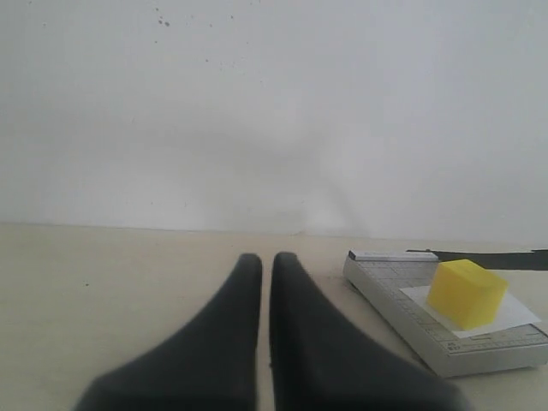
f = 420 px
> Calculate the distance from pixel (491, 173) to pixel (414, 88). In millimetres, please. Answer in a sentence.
The real-world distance between pixel (491, 173) and pixel (414, 88) is approximately 268 mm.
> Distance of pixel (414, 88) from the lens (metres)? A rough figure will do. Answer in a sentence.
From where the picture was taken, pixel (414, 88) is about 0.72 m away.
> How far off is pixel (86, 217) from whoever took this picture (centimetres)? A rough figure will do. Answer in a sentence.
The z-distance from the camera to pixel (86, 217) is 62 cm.
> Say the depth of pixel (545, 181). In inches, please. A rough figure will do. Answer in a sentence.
Seen from the camera, pixel (545, 181) lies at a depth of 35 in.
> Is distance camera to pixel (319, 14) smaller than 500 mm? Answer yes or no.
No.
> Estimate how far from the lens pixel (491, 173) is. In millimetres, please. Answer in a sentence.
Seen from the camera, pixel (491, 173) lies at a depth of 841 mm.
